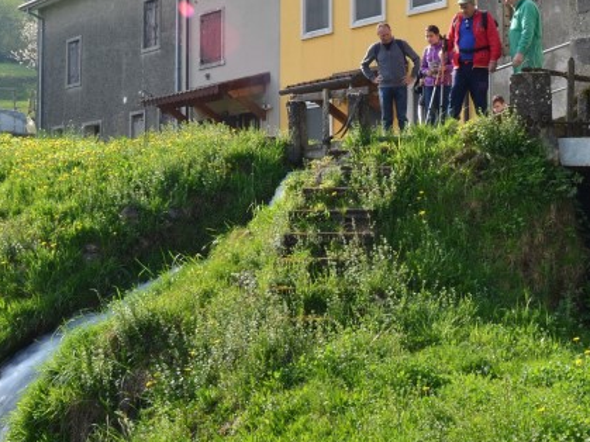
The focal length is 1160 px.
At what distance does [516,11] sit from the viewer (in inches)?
473

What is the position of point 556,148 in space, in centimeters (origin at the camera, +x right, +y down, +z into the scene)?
(252, -70, 1099)

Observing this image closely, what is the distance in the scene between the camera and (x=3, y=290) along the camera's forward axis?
12.9 m

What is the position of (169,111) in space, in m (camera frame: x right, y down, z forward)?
(-2.83, -2.48, 26.52)

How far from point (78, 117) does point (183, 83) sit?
6.06m

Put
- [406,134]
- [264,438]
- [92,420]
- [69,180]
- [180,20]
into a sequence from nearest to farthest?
[264,438] → [92,420] → [406,134] → [69,180] → [180,20]

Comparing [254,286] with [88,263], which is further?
[88,263]

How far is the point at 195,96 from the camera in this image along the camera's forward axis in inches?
950

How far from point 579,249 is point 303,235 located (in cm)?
263

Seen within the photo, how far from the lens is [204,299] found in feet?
35.4

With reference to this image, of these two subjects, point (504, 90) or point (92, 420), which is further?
point (504, 90)

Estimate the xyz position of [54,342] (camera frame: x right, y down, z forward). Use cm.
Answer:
(-240, 122, 1182)

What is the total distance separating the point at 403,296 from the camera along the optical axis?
982 cm

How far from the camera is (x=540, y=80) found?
440 inches

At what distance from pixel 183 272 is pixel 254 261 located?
99 cm

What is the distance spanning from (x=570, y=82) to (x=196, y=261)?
167 inches

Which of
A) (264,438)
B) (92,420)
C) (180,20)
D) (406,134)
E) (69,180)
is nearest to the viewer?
(264,438)

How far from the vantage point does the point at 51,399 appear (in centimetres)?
999

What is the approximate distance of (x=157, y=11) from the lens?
2814 cm

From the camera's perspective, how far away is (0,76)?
6727cm

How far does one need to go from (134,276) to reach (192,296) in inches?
96.2

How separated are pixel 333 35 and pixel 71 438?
13.3 metres

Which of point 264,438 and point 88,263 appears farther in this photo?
point 88,263
